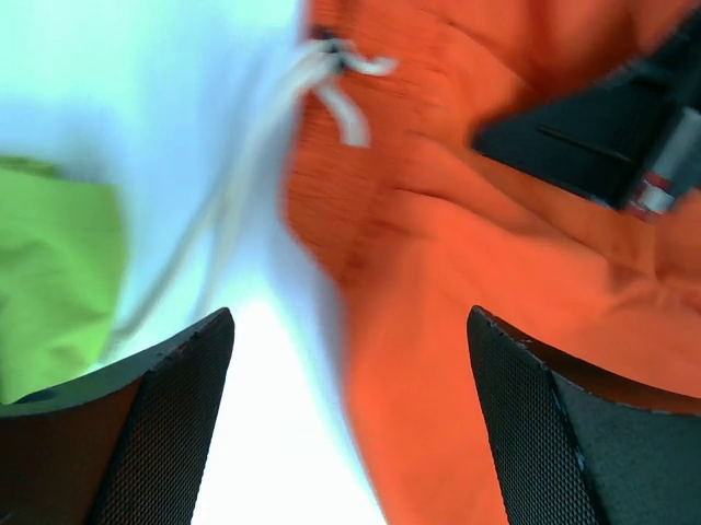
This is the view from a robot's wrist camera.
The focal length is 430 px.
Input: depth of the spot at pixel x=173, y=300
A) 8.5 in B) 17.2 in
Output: A) 8.5 in
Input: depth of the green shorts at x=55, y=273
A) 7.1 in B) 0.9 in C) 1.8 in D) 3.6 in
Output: A) 7.1 in
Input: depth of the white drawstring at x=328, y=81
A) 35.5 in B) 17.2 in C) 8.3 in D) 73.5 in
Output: C) 8.3 in
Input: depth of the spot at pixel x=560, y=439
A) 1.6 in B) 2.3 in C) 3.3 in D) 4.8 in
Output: C) 3.3 in
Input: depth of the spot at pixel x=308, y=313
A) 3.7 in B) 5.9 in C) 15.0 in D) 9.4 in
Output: D) 9.4 in
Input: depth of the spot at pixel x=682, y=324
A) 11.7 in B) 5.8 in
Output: A) 11.7 in
